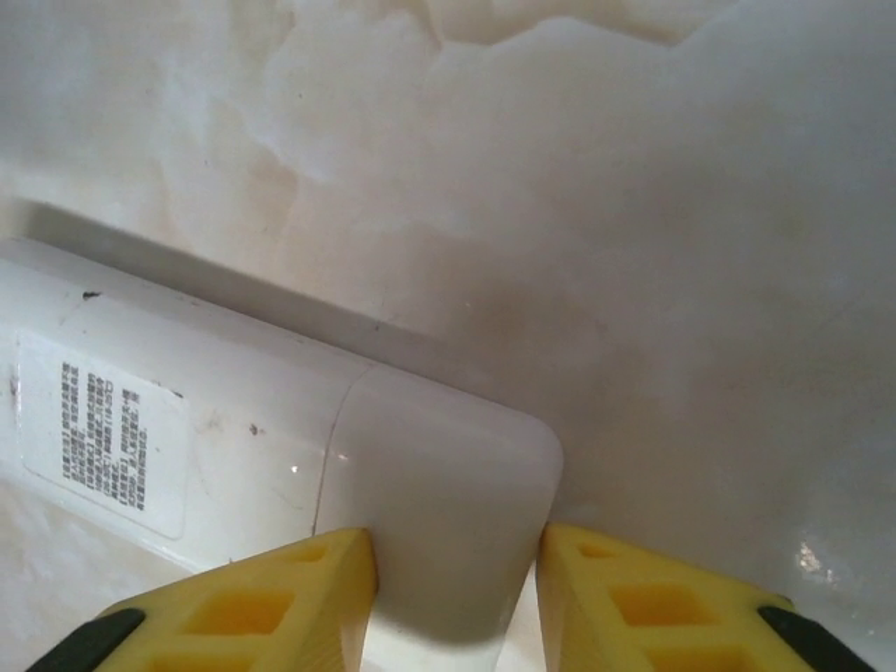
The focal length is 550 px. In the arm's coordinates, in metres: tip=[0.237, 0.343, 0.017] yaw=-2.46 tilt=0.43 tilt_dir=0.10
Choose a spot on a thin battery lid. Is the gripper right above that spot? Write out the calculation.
Thin battery lid: pixel (450, 462)
Going straight down, the gripper lands at: (452, 549)
Error right in the picture ≈ 0.001 m
Error up in the picture ≈ 0.019 m
Picture right, in the arm's axes = (cos(yaw), sin(yaw)) = (cos(-2.46), sin(-2.46)) = (-0.777, -0.630)
Picture up, in the arm's axes = (-sin(yaw), cos(yaw)) = (0.630, -0.777)
Move = error right * picture right + error up * picture up = 0.001 * (-0.777, -0.630) + 0.019 * (0.630, -0.777) = (0.011, -0.015) m
Target = tip + move = (0.237, 0.343) + (0.011, -0.015) = (0.248, 0.328) m
Length of the move = sqrt(0.011^2 + (-0.015)^2) = 0.019 m
Lined up (within 0.02 m)? 0.019 < 0.02, so yes
